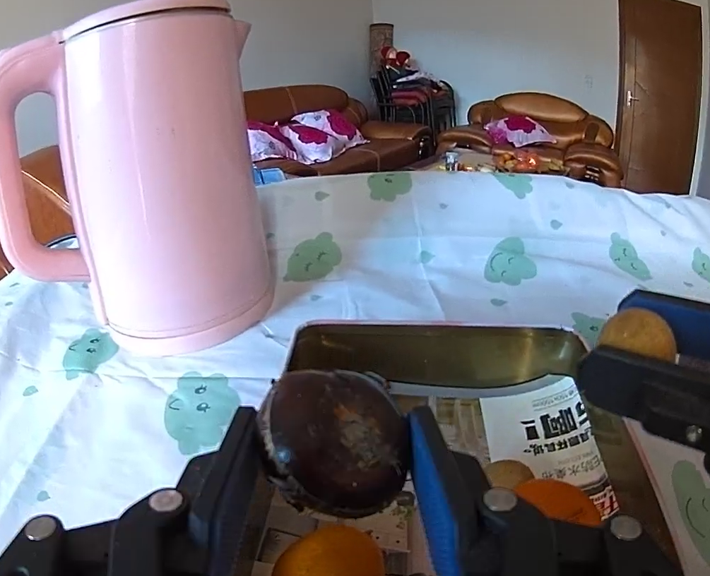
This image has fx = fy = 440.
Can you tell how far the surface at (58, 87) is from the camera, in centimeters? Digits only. 19.6
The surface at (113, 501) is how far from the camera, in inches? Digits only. 6.4
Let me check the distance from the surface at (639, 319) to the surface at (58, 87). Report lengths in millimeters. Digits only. 305
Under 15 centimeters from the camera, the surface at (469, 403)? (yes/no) No
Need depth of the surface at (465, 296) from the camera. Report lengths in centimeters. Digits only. 33.2
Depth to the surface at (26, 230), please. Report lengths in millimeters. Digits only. 219
